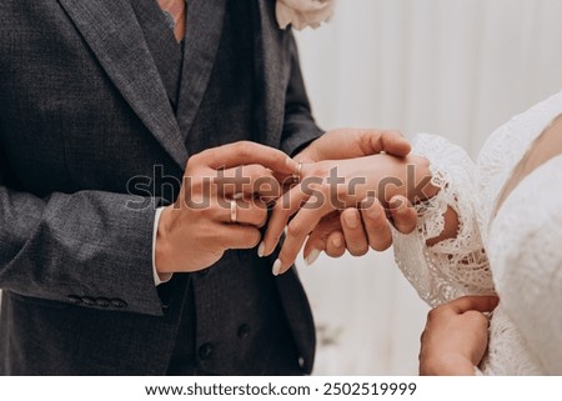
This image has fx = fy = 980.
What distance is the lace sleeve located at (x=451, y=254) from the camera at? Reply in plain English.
Looking through the camera, the lace sleeve located at (x=451, y=254) is about 96.2 cm away.
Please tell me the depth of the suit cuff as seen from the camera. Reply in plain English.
The photo places the suit cuff at a depth of 95.4 cm.
